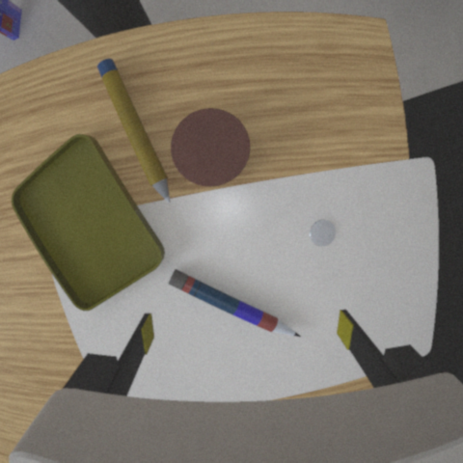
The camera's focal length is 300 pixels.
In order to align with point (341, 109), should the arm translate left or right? right
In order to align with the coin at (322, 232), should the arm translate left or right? right
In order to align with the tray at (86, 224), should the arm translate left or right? left
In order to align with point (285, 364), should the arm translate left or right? right
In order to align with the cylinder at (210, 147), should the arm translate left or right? left
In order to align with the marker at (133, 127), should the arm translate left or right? left
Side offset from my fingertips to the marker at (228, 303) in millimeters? left 11 mm
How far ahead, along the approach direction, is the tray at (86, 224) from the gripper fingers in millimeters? about 109 mm
